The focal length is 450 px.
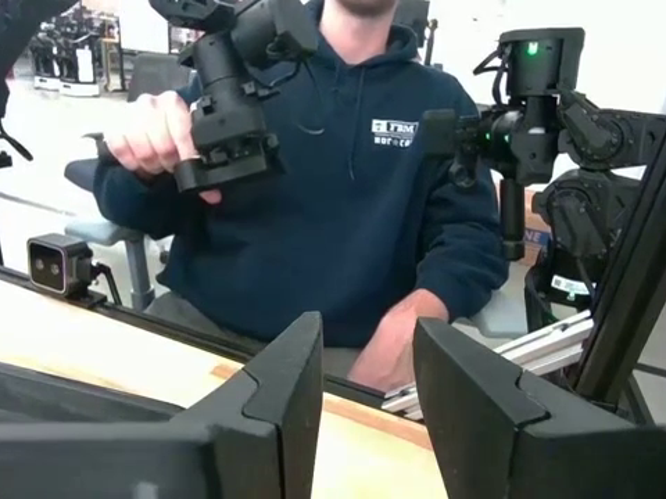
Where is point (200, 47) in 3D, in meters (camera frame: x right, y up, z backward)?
(-0.114, 0.173, -0.383)

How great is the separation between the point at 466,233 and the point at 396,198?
5.00 inches

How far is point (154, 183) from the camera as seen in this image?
0.571m

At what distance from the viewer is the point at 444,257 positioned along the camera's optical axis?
0.671 meters

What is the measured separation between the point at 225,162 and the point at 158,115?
7.9cm

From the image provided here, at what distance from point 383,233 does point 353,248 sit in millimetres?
51

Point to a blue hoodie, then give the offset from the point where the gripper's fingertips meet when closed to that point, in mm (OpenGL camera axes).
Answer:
[339,180], offset (0, 117, -525)

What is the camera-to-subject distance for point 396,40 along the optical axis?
65.2cm

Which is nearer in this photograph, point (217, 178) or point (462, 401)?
point (462, 401)

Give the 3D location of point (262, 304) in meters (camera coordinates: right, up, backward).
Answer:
(-0.105, -0.082, -0.674)

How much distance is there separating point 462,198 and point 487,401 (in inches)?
26.35

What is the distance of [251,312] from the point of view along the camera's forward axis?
68.2cm

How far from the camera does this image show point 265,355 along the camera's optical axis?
0.263 feet

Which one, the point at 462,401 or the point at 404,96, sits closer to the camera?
the point at 462,401

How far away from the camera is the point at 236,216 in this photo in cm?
64.8

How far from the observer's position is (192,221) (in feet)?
2.253

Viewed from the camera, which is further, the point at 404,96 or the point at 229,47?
the point at 404,96

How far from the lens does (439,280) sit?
654mm
